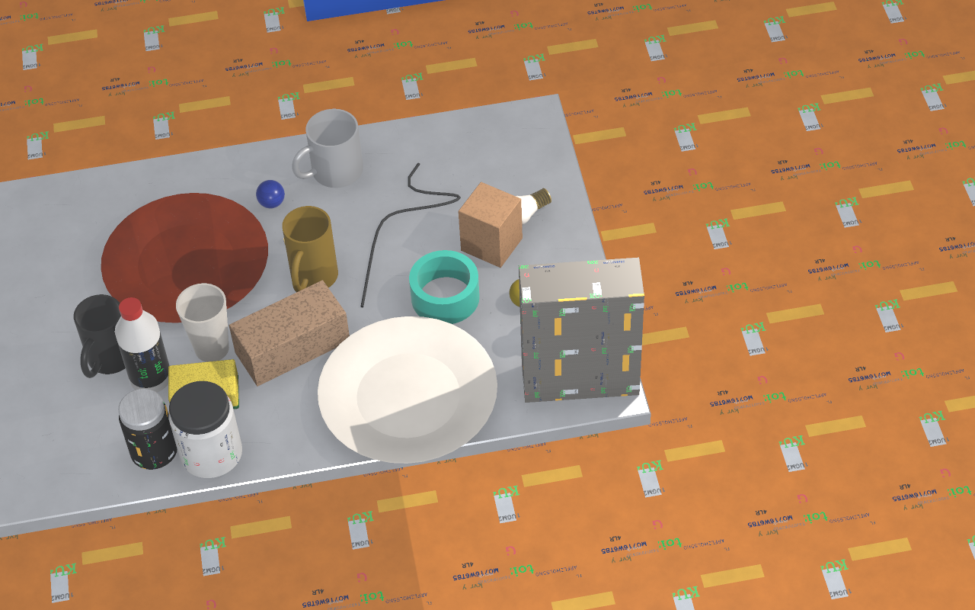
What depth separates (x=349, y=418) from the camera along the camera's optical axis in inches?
105.85

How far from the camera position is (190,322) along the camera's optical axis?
8.789ft

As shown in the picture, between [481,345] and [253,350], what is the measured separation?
1.048ft

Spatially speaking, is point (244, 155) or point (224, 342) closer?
point (224, 342)

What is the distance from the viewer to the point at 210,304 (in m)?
2.746

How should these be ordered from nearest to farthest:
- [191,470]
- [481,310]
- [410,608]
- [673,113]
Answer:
[191,470], [481,310], [410,608], [673,113]

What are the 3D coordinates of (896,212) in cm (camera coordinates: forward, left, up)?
(408.4, -86.0, 19.4)

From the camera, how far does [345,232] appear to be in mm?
2907

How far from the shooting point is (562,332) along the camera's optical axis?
2583 millimetres

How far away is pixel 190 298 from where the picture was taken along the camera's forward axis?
8.947ft

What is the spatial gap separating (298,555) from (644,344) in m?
0.819

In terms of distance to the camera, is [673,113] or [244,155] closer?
[244,155]

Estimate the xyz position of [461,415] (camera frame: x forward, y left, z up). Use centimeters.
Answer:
(268.8, 3.5, -15.2)

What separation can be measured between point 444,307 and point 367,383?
154 mm

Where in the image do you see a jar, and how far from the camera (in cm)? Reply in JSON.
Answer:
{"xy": [147, 428], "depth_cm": 258.2}

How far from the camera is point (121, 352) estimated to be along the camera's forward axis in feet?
8.798

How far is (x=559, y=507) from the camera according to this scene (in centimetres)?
366.8

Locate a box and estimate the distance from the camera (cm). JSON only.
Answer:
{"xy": [581, 329], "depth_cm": 257.9}

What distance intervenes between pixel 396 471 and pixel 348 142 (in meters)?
1.006
